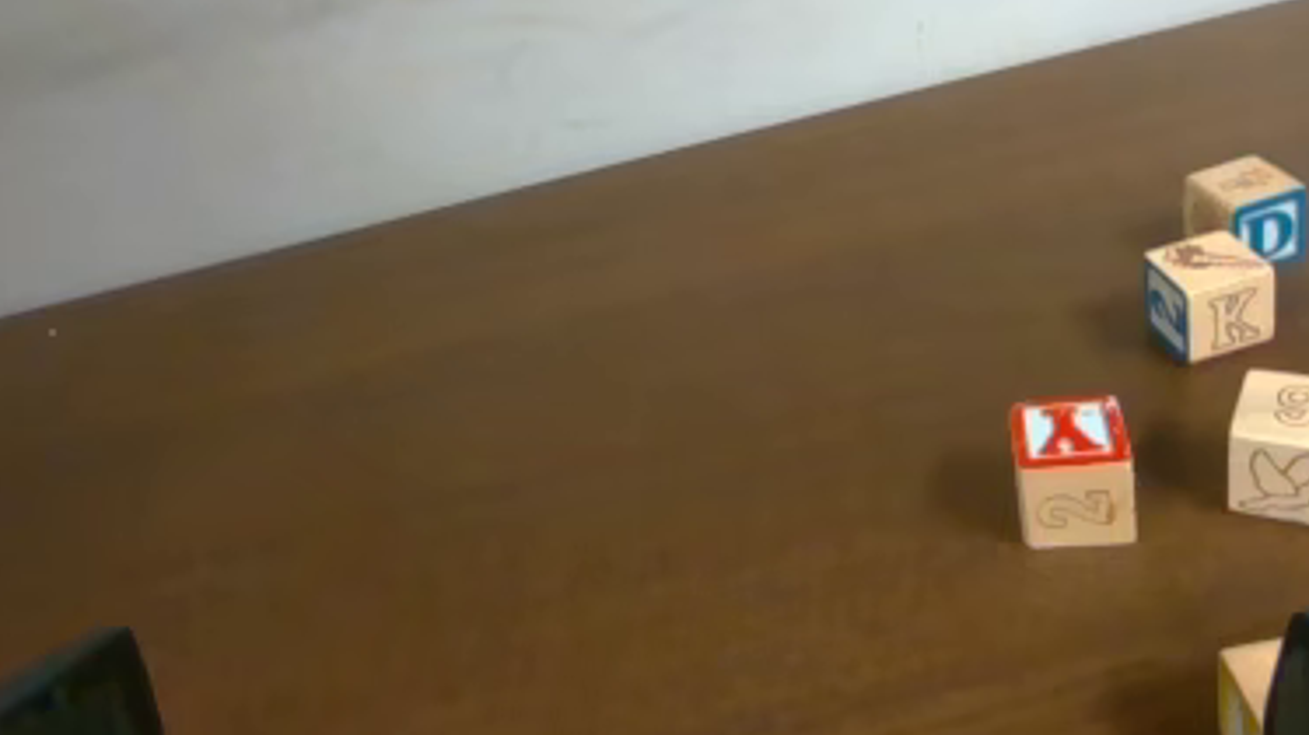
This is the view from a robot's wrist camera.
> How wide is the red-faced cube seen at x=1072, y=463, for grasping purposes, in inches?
Roughly 1.2 in.
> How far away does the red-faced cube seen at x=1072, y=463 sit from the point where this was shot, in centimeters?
Roughly 31.1 cm.
